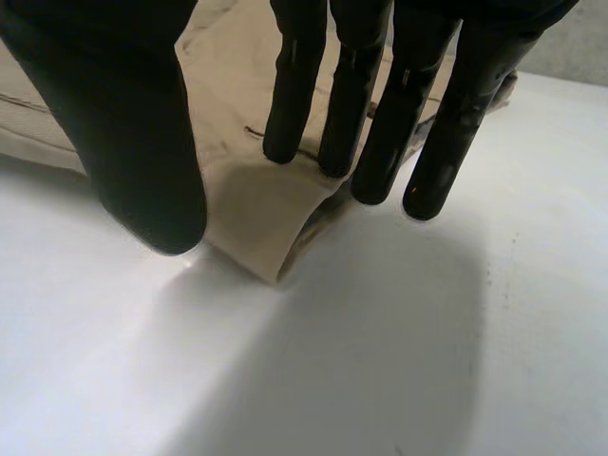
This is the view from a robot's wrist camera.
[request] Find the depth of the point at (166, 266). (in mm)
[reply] 150 millimetres
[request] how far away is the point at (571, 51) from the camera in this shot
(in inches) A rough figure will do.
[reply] 21 inches
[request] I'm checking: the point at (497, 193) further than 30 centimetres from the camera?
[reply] no
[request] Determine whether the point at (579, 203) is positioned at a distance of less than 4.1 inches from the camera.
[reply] no
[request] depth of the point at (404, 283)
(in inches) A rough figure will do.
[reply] 6 inches
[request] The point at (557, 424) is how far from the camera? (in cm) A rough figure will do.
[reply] 10 centimetres
